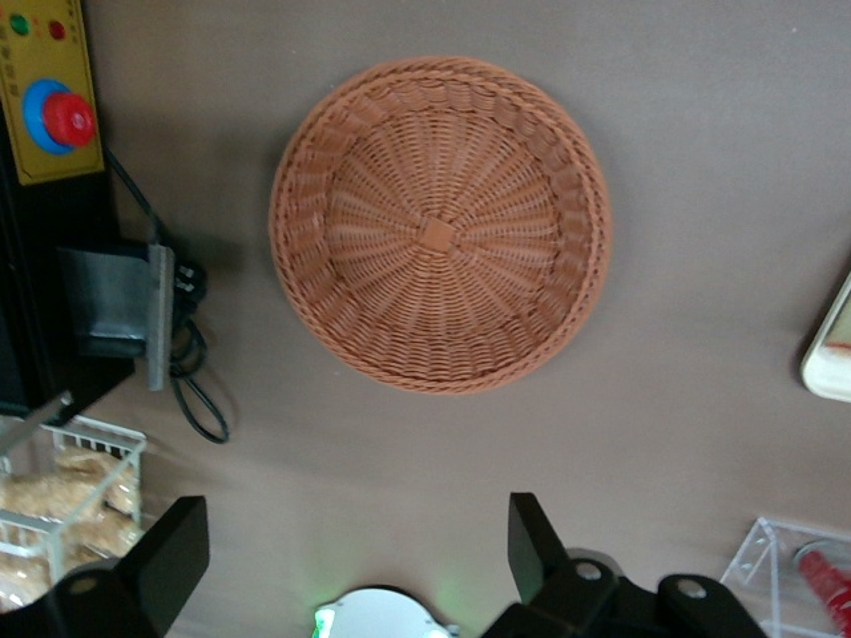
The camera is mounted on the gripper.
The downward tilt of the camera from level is 65 deg.
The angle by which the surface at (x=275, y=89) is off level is 0 deg.
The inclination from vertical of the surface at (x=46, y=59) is 2 deg.
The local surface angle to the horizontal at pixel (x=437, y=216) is 1 deg.
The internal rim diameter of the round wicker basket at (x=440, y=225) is 0.274 m.
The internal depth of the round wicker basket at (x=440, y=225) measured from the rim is 0.044 m.
